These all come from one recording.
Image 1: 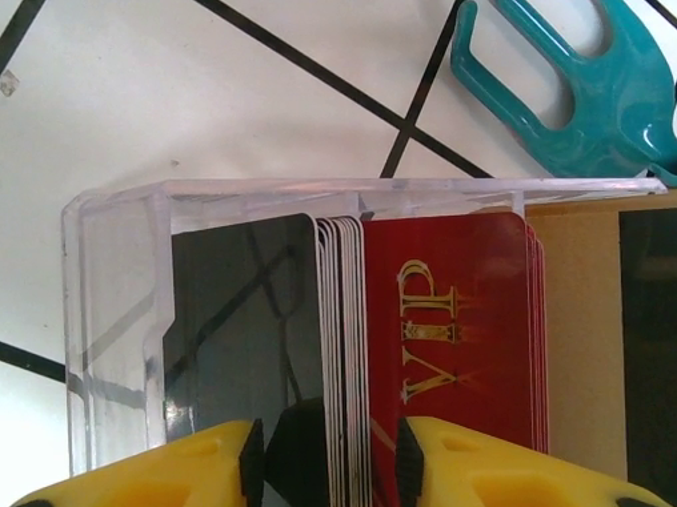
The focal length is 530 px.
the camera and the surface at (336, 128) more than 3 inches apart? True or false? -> True
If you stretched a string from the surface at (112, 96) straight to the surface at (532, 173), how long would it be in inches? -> 5.2 inches
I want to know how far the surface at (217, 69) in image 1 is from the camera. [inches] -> 5.4 inches
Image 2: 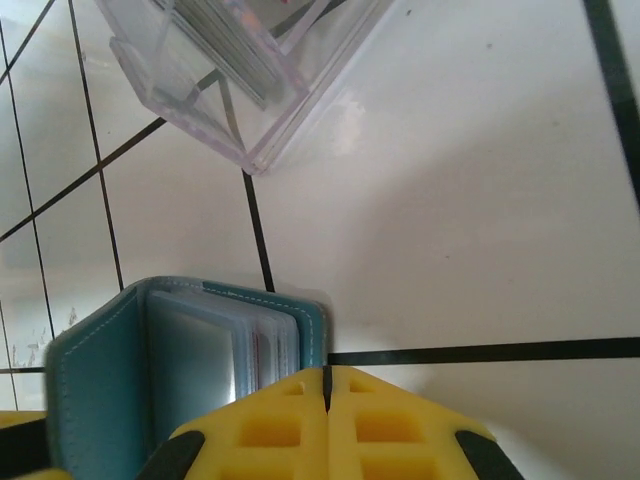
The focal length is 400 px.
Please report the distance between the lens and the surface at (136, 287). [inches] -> 5.6 inches
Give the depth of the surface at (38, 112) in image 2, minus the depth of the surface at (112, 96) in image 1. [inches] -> 4.3 inches
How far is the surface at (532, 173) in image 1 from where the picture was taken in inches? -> 7.0 inches
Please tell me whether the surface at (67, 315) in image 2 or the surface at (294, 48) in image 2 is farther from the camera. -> The surface at (67, 315) in image 2
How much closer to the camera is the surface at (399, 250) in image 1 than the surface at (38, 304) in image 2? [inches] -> 6.5 inches
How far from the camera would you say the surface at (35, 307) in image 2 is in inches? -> 10.4 inches
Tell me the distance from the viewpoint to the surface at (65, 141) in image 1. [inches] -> 4.8 inches
